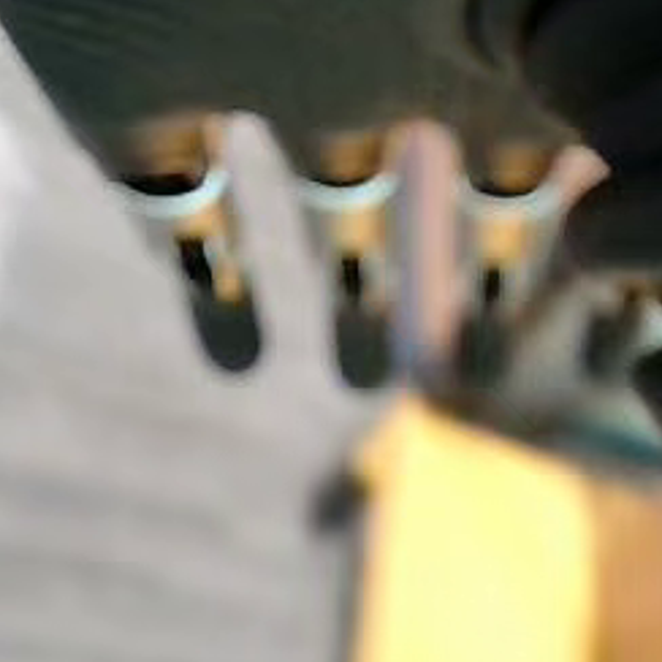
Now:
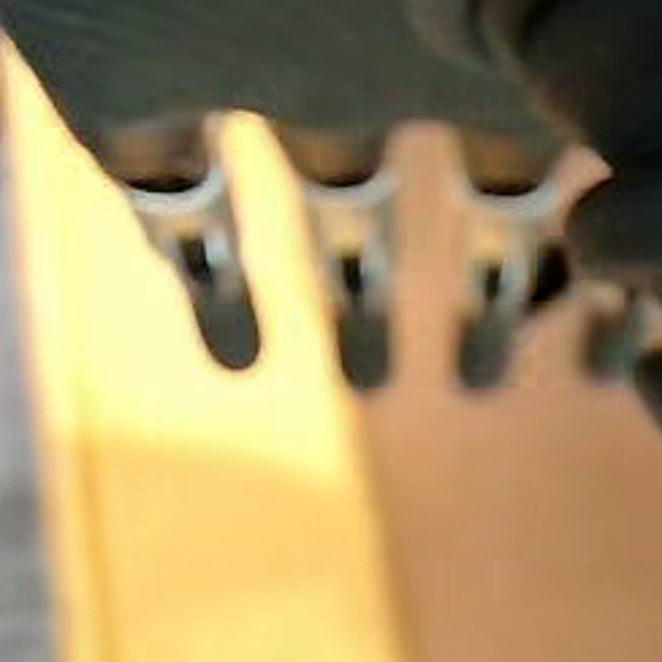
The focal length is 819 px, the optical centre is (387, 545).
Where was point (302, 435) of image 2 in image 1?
out of view
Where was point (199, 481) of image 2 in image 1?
out of view
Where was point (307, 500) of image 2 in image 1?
out of view
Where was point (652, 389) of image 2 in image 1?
on the gripper
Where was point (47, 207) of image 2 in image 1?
[383, 638]
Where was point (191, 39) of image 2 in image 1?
on the gripper
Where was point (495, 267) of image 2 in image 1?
on the gripper
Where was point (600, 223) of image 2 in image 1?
on the gripper
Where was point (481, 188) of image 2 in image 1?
on the gripper
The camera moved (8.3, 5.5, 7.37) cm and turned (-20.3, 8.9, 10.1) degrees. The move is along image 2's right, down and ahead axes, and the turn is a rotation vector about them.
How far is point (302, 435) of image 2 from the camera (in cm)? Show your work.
In image 1: out of view, so can't triangulate
Estimated depth ≈ 44.0 cm
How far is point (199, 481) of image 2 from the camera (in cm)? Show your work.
In image 1: out of view, so can't triangulate
Estimated depth ≈ 40.8 cm
